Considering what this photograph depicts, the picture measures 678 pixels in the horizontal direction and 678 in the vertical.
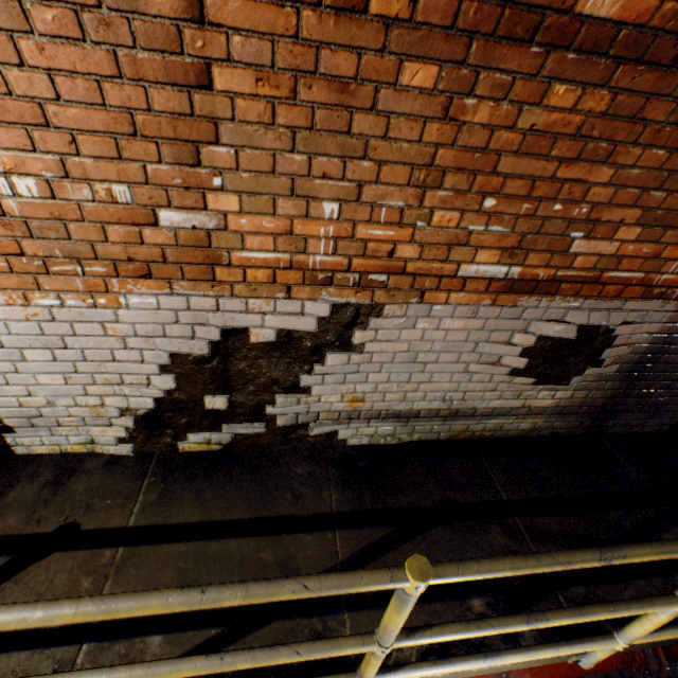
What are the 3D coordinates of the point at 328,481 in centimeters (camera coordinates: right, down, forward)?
(-7, 102, 243)

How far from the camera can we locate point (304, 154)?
1.47 metres

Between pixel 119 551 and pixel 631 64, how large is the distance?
11.1 ft

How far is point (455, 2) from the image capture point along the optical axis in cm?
115

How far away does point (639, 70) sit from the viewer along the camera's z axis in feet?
4.45

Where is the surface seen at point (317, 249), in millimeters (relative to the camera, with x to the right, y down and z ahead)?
(-113, -465, 1763)

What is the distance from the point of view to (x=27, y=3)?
1.07 metres

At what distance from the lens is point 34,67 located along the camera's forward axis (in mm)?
1184

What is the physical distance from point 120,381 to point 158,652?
1.41 meters

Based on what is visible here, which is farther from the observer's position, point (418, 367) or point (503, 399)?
point (503, 399)

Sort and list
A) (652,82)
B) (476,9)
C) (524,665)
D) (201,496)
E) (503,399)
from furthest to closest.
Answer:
(503,399)
(201,496)
(524,665)
(652,82)
(476,9)

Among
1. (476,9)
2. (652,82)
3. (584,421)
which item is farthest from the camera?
(584,421)

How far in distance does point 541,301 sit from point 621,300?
57 centimetres

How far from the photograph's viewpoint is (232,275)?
180cm

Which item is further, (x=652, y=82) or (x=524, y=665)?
(x=524, y=665)

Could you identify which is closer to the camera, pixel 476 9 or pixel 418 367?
pixel 476 9

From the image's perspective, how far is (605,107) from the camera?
4.78 feet

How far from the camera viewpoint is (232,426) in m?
2.44

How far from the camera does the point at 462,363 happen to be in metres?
2.39

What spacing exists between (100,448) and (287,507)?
1411mm

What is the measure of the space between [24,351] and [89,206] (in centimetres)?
101

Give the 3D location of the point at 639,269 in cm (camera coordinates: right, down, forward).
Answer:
(185, -43, 209)

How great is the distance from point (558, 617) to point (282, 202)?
6.62 feet
